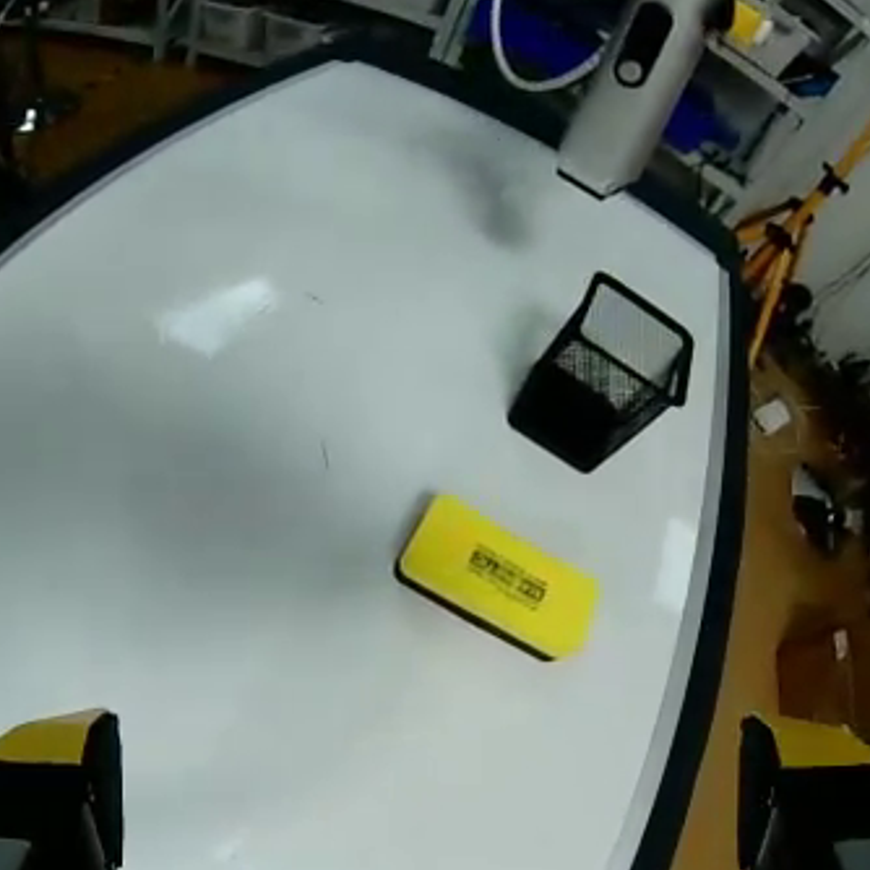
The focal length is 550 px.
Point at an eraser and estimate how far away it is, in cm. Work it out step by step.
Position in the image: (496, 582)
Edges: (475, 625), (525, 539)
Apparent size = √((525 − 475)² + (625 − 539)²) = 99 px
Actual size ≈ 5.5 cm
Depth = focal length × actual size / apparent size = 550 × 5.5 / 99 = 30.6 cm
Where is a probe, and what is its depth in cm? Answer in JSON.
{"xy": [639, 45], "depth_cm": 20.9}
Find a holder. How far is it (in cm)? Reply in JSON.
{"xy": [600, 371], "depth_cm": 30.2}
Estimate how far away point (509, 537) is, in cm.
29.8
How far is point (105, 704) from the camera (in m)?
0.220
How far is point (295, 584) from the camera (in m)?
0.279
